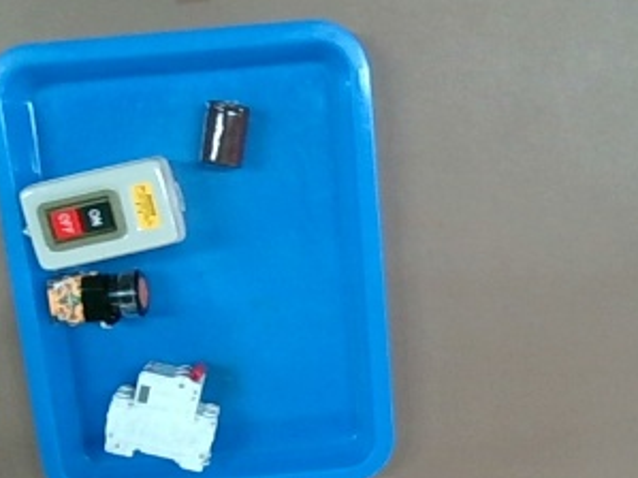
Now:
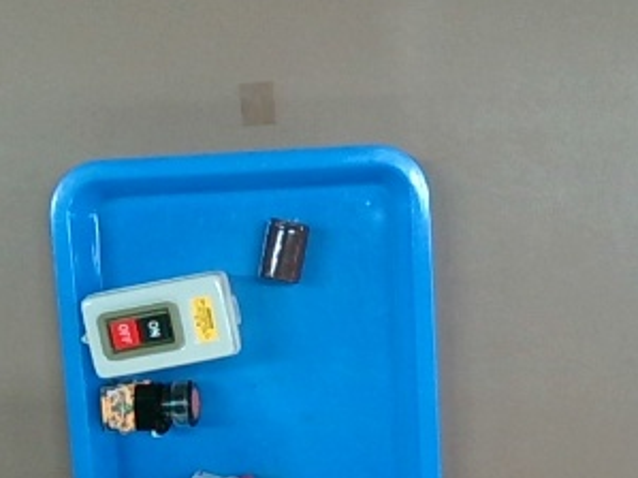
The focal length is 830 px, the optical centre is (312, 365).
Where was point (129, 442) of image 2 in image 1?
[79, 334]
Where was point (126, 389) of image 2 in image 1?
[73, 281]
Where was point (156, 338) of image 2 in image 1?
[98, 227]
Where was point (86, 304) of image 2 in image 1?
[25, 195]
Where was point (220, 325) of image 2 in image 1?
[163, 212]
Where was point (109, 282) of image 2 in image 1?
[49, 172]
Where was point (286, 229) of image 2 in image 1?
[226, 111]
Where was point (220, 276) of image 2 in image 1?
[160, 162]
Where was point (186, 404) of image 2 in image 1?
[134, 294]
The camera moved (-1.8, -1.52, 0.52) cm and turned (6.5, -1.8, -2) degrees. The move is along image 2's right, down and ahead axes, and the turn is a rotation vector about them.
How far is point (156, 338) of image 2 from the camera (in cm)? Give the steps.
Match in image 1: (98, 227)
Lens distortion: small
Without the rotation = (98, 227) rotated by (-6.5, 1.8, 2) degrees = (131, 316)
Shift in x = 131 - 156 = -25 px
Pixels from centre = 131 - 312 = -181 px
Depth = (focal length · move right - pixels from centre · move ahead) / shift = (830 · (-1.8) - (-181) · 0.52) / (-25) = (-1494 - (-94.12)) / (-25) = -1399.88 / (-25) = 56.0 cm
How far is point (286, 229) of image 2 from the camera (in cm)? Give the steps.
Match in image 1: (226, 111)
Lens distortion: small
Without the rotation = (226, 111) rotated by (-6.5, 1.8, 2) degrees = (261, 209)
Shift in x = 261 - 286 = -25 px
Pixels from centre = 261 - 312 = -51 px
Depth = (focal length · move right - pixels from centre · move ahead) / shift = (830 · (-1.8) - (-51) · 0.52) / (-25) = (-1494 - (-26.52)) / (-25) = -1467.48 / (-25) = 58.7 cm
